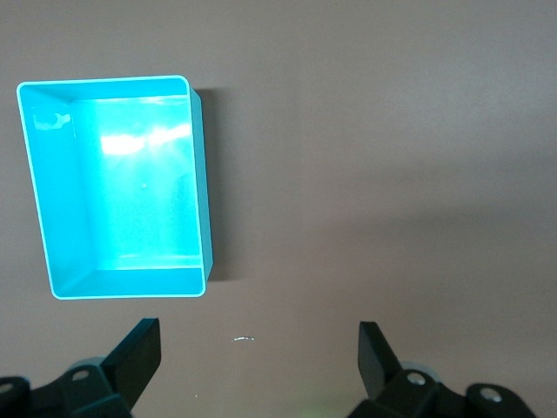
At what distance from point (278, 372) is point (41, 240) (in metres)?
0.50

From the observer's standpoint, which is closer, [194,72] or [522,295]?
[194,72]

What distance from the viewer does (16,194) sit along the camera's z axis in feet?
1.94

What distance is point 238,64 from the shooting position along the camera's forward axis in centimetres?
54.7

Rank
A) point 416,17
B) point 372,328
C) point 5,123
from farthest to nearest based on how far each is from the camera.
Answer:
1. point 5,123
2. point 416,17
3. point 372,328

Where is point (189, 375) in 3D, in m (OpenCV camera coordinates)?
(-0.180, 0.319, 0.657)

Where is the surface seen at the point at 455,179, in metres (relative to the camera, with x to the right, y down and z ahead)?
(0.301, -0.057, 0.579)

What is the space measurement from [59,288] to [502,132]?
0.77 meters

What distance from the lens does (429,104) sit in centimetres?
55.6

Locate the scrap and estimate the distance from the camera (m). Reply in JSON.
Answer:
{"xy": [244, 340], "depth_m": 0.641}

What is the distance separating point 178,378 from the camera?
0.66 m

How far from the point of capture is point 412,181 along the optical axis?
580 mm

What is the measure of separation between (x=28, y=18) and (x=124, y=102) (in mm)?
191

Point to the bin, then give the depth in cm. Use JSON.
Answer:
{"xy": [203, 199], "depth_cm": 54.7}

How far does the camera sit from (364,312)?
627 millimetres

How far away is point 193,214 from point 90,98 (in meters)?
0.26

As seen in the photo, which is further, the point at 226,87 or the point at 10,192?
the point at 10,192

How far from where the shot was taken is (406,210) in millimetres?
590

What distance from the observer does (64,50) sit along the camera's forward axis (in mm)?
545
